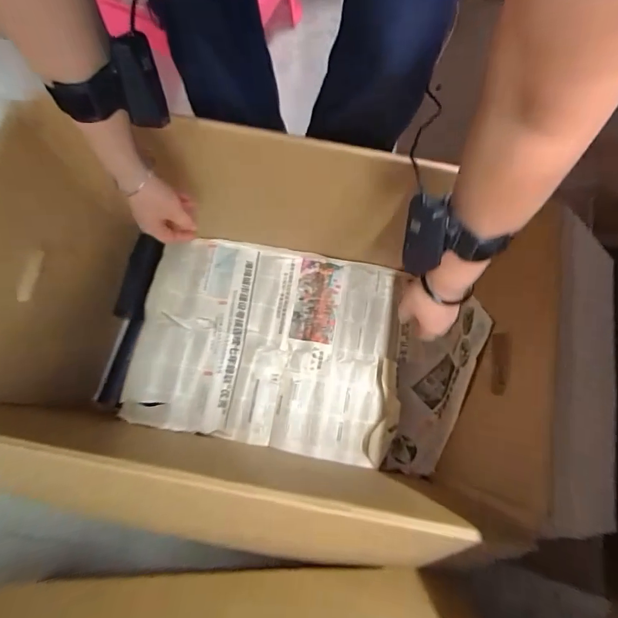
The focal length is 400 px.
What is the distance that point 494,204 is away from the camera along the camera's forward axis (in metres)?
0.298

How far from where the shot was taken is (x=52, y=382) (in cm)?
64.9

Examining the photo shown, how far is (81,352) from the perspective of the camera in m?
0.715

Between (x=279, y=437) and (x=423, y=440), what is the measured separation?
0.253 m

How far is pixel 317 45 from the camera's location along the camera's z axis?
1.012 metres

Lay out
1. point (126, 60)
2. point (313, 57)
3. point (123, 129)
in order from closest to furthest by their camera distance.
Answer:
1. point (126, 60)
2. point (123, 129)
3. point (313, 57)

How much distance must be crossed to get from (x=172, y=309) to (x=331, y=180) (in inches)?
14.12

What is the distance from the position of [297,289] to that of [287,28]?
0.691m

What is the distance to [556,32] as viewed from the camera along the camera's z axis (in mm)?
195

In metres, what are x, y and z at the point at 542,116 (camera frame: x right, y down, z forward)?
(0.135, -0.112, 0.233)

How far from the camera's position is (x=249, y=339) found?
2.413 ft

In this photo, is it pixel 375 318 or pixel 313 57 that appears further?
pixel 313 57

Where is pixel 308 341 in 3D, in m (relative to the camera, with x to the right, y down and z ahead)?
(-0.002, 0.060, 0.753)

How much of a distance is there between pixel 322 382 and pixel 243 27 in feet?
1.808

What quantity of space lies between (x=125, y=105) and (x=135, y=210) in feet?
0.447

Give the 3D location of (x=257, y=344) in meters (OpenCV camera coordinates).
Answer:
(-0.094, 0.066, 0.741)

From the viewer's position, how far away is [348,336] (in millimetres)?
754

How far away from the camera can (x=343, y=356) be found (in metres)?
0.742

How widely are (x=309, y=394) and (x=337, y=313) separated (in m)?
0.160

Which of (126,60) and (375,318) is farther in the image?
(375,318)

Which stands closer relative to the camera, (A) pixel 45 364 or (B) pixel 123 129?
(B) pixel 123 129

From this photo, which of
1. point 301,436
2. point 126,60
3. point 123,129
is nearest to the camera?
point 126,60

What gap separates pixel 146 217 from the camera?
1.566ft
